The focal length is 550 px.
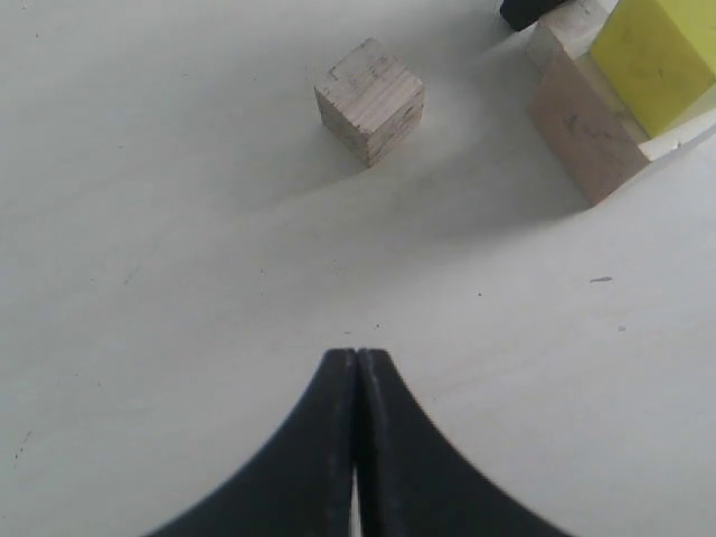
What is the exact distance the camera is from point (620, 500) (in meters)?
0.32

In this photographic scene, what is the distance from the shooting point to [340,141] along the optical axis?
1.259ft

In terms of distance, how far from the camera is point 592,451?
32.9 cm

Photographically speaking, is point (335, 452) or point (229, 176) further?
point (229, 176)

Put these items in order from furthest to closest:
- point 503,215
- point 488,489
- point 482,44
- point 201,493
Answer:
point 482,44 > point 503,215 > point 201,493 > point 488,489

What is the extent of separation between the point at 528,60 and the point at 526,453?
26.2cm

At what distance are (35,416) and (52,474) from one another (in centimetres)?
3.8

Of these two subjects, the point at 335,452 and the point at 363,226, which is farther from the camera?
the point at 363,226

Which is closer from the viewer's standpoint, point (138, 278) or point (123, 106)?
point (138, 278)

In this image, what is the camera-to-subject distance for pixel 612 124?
0.30 m

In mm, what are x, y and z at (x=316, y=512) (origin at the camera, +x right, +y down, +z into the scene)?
(-4, 30, 62)

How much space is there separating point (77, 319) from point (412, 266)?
0.22 meters

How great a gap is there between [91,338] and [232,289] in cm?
9.6

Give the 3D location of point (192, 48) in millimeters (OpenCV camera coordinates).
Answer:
(-120, -144, 408)

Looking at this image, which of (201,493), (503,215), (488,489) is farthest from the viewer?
(503,215)

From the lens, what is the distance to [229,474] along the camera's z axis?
1.104 ft

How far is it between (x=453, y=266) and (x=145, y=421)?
21.7 cm

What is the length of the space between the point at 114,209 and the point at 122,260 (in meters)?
0.04

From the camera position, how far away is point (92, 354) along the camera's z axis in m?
0.36

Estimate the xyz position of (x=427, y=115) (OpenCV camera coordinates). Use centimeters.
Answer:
(5.1, -8.9, 38.5)

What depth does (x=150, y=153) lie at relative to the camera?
1.280 ft

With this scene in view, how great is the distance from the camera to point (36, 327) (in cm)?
36.5

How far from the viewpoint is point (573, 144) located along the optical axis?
1.136 feet
